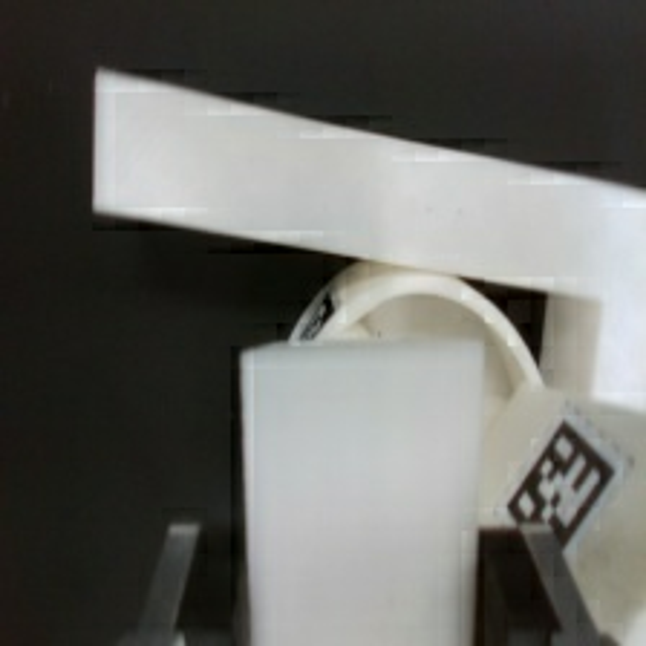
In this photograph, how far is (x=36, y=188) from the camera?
15.2cm

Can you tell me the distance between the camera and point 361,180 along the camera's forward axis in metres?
0.132

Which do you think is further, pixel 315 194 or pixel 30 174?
pixel 30 174

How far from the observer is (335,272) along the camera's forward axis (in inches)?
6.47

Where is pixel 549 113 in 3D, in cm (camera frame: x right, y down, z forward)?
(8.1, -4.2, 16.6)

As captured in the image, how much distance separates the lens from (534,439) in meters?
0.121

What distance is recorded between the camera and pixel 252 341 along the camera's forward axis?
0.164m

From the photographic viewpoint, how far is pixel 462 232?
0.137 metres

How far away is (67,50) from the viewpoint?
148mm

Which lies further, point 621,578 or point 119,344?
point 119,344

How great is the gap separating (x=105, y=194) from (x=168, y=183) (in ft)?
0.056

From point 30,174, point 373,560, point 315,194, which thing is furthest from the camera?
point 30,174

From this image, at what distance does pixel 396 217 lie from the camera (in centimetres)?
13.4

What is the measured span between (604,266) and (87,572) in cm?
18.6

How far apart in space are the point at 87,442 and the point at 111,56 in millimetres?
76

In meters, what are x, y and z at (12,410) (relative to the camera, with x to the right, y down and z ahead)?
(-0.109, 0.018, 0.159)

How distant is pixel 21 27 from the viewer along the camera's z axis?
14.6 cm

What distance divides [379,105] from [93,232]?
0.331ft

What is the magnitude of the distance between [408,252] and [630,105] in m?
0.100

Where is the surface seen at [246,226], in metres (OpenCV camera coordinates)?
(-0.023, -0.015, 0.130)

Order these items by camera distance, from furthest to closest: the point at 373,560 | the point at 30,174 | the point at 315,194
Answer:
the point at 30,174
the point at 315,194
the point at 373,560

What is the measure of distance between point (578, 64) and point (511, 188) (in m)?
0.054

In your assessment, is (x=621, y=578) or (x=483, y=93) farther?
(x=483, y=93)
